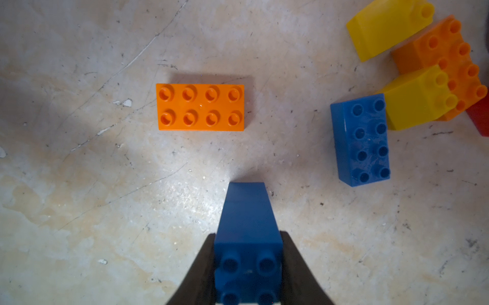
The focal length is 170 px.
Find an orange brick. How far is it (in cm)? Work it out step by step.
Location: (194, 107)
Opposite edges: (157, 106), (243, 108)
Apparent size = √((243 − 157)² + (108 − 106)²) = 86 px
True size ≈ 6.3 cm
Distance = focal length × true size / apparent size = 170 × 6.3 / 86 = 12.5 cm
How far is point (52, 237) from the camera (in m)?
0.16
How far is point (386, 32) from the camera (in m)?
0.12
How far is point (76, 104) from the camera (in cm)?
14.2
